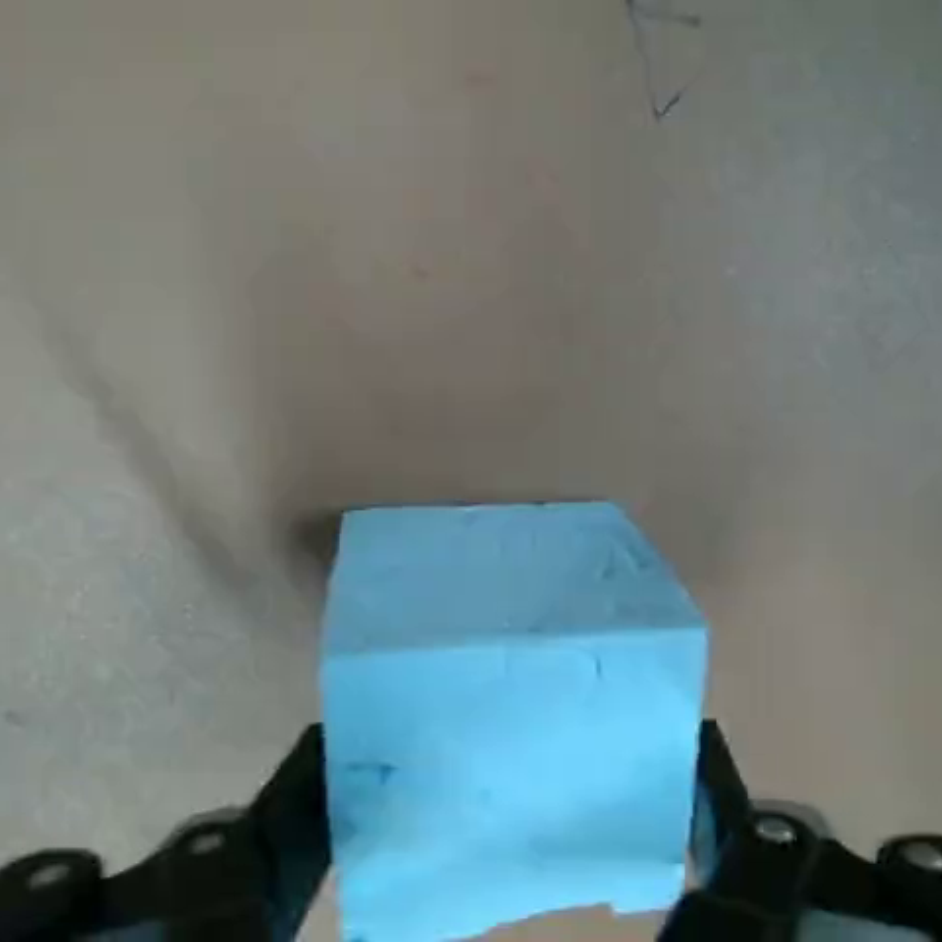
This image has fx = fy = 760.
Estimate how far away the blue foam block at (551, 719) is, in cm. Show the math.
Real span ≈ 5.7 cm
Edges: (325, 726), (700, 716)
Span in the image = √((700 - 325)² + (726 - 716)²) = 375 px
Distance from the camera = focal length · real span / span in the image = 760 · 5.7 / 375 = 11.6 cm
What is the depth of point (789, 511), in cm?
18.8
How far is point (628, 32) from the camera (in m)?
0.149
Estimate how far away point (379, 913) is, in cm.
11.8
